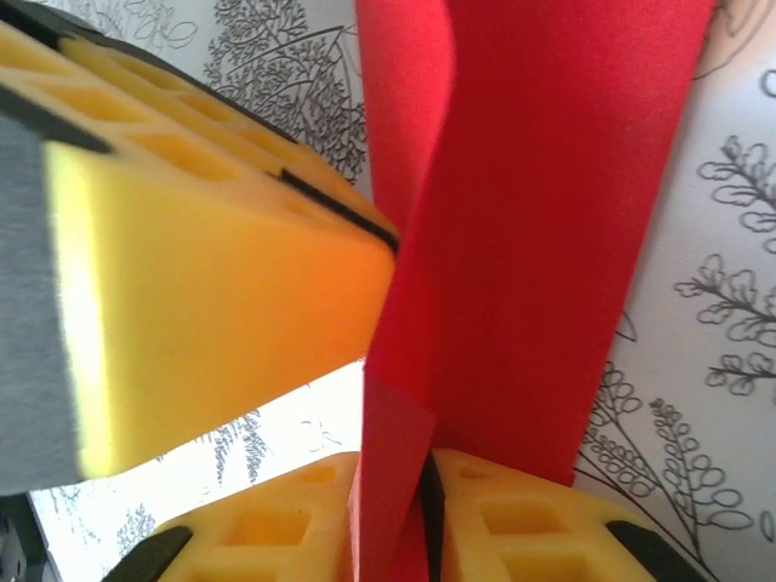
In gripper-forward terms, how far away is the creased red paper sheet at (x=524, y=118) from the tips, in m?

0.010 metres

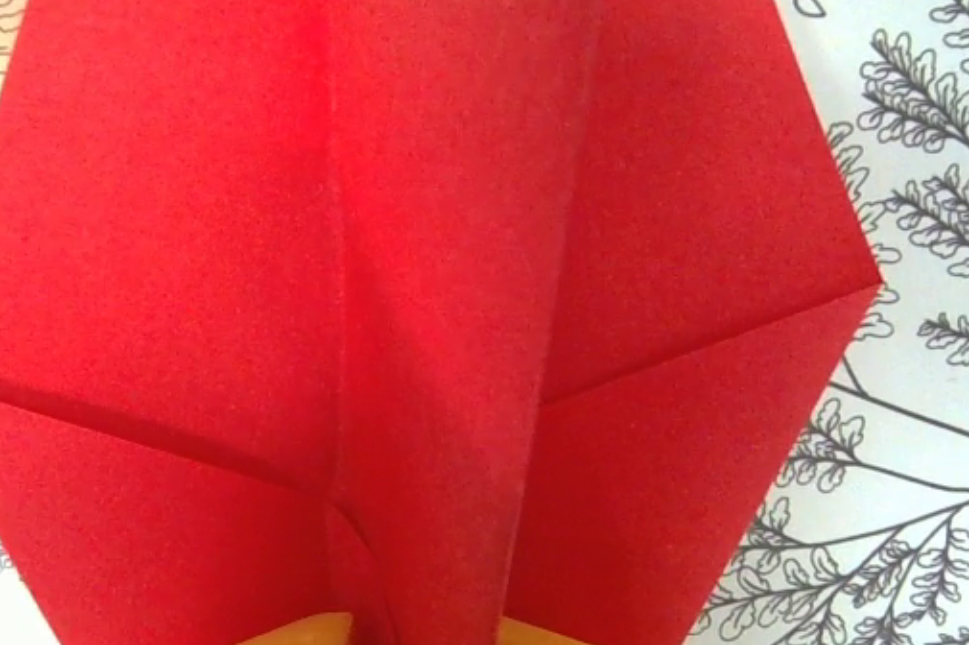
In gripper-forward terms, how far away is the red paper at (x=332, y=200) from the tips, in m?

0.017 metres

